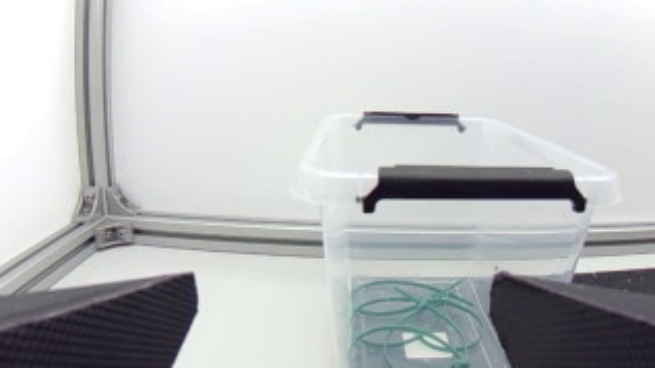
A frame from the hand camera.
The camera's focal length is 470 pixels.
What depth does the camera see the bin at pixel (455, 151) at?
It's roughly 495 mm from the lens.
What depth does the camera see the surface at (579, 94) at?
It's roughly 577 mm from the lens.
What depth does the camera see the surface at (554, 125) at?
It's roughly 590 mm from the lens.
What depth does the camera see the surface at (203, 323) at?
It's roughly 437 mm from the lens.
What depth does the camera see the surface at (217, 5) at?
It's roughly 586 mm from the lens.
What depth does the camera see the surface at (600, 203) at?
It's roughly 227 mm from the lens.
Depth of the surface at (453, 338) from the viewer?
It's 277 mm away.
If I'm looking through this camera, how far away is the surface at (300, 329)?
Around 435 mm.
